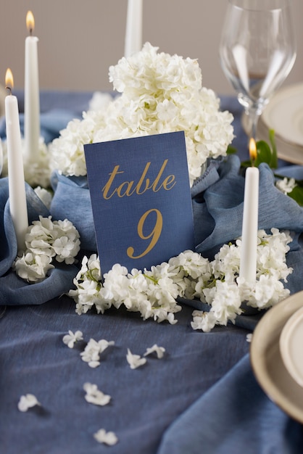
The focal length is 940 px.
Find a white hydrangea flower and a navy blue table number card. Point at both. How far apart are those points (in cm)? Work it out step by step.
White hydrangea flower: at (151, 112), depth ≈ 119.6 cm
Navy blue table number card: at (140, 199), depth ≈ 117.4 cm
Offset in the image plane ≈ 11.2 cm
Depth offset = 119.6 − 117.4 = 2.2 cm
Straight-line distance = √(offset in the image plane² + depth offset²) = √(11.2² + 2.2²) = 11.4 cm
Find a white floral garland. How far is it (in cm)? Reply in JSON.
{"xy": [190, 283], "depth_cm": 117.9}
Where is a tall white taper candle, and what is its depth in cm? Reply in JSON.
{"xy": [15, 166], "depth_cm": 118.9}
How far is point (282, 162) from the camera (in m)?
1.480
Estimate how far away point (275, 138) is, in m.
1.495
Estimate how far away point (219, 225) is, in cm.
120.3
